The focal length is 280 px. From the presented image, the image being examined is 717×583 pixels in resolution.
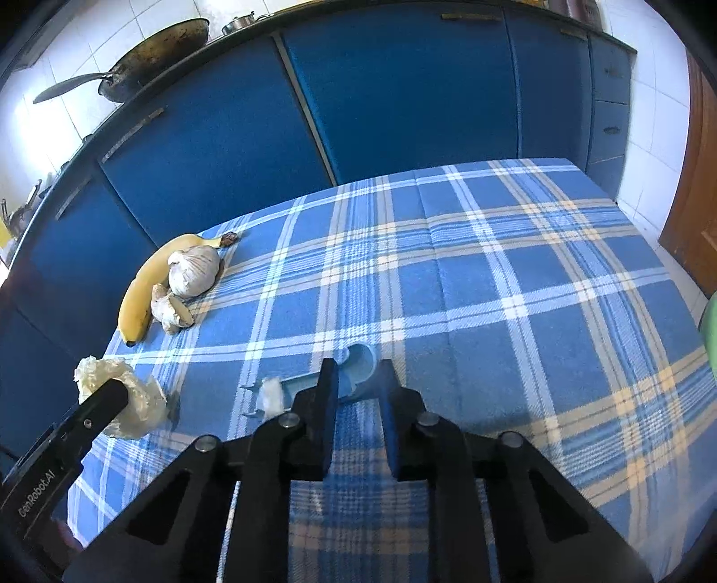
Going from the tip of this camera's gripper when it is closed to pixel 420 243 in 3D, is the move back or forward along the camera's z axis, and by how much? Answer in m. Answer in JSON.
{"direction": "forward", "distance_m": 0.049}

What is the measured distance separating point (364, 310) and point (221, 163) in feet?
1.339

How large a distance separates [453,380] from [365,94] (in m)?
0.464

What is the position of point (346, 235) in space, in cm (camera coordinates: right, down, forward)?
(-0.8, -4.7, 20.5)

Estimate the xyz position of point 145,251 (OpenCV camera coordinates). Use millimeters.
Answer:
(-434, -93, 437)

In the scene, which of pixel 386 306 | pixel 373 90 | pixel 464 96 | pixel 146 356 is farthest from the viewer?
pixel 464 96

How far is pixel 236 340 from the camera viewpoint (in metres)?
0.172

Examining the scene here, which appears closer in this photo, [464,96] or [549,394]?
[549,394]

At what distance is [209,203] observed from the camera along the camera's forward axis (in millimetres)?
432

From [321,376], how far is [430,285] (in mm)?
84

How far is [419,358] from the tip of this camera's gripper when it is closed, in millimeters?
30

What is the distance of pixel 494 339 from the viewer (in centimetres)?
12.2

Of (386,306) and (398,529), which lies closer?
(398,529)

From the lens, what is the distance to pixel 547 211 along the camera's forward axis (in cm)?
16.5

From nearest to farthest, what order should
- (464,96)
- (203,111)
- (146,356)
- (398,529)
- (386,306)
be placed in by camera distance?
(398,529) → (386,306) → (146,356) → (203,111) → (464,96)

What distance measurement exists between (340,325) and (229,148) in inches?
15.85

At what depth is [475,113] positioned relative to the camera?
0.440 m

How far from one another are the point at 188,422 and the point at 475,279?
19.9 centimetres

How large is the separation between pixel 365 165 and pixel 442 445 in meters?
0.500

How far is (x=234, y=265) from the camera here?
0.231 m

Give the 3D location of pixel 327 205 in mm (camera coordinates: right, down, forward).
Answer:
(-27, -84, 244)

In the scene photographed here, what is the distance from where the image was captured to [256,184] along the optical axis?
17.33 inches

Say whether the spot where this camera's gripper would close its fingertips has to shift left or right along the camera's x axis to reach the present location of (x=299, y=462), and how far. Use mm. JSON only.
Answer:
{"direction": "left", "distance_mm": 17}

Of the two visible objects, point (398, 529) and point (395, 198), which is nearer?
point (398, 529)

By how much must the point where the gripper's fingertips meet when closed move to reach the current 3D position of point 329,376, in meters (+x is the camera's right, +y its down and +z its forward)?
(-0.012, -0.005, -0.024)

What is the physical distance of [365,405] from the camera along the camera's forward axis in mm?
122

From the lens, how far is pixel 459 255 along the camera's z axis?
162 mm
